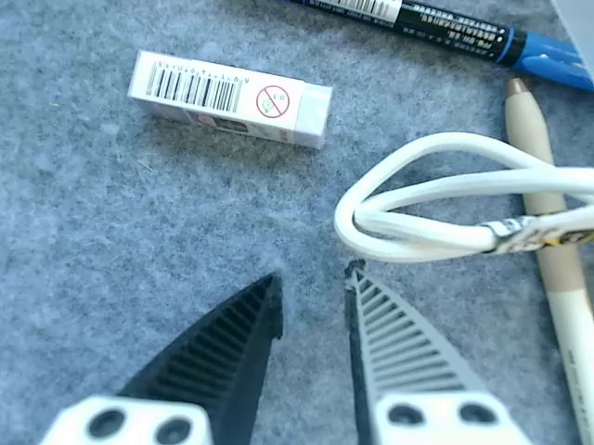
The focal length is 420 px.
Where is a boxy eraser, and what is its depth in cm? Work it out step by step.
Position in the image: (229, 99)
Opposite edges: (130, 79), (327, 118)
Size in pixels = √((327 - 130)² + (118 - 79)²) = 201 px
Actual size ≈ 5.9 cm
Depth = focal length × actual size / size in pixels = 420 × 5.9 / 201 = 12.3 cm
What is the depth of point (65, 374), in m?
0.133
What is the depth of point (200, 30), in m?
0.143
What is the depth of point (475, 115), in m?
0.143
